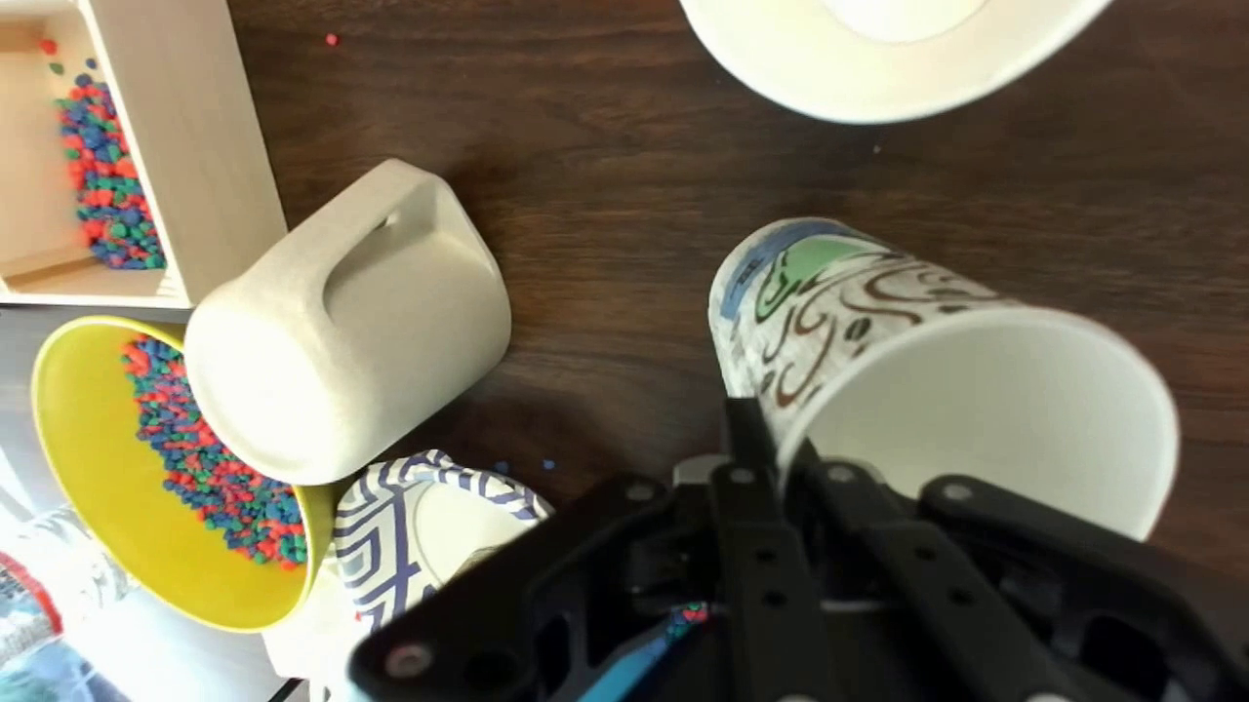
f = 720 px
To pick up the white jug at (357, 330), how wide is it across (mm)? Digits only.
81
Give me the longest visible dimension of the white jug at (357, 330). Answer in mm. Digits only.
123
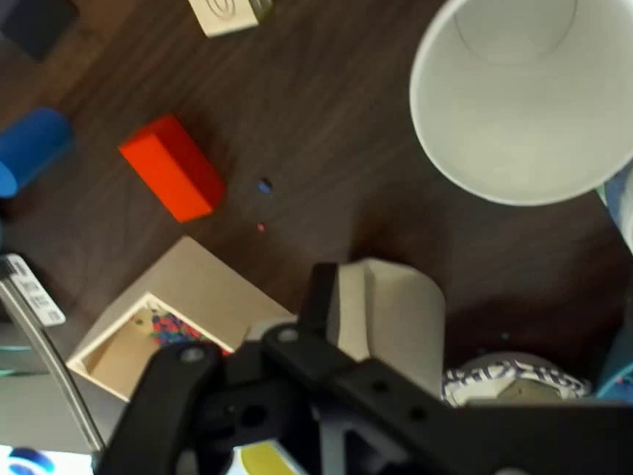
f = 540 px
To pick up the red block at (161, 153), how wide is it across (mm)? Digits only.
39
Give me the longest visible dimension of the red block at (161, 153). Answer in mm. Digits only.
65
